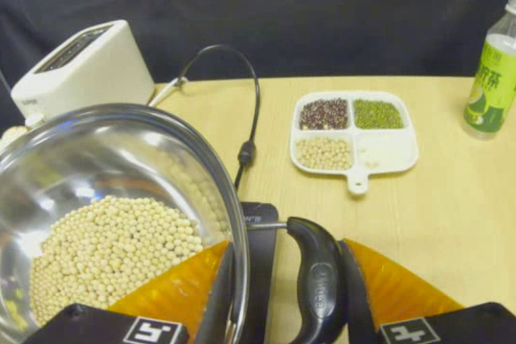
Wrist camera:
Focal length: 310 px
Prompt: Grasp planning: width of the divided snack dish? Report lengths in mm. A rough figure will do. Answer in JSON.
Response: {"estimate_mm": 160}

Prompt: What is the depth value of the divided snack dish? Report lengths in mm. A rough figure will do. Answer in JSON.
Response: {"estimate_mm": 356}

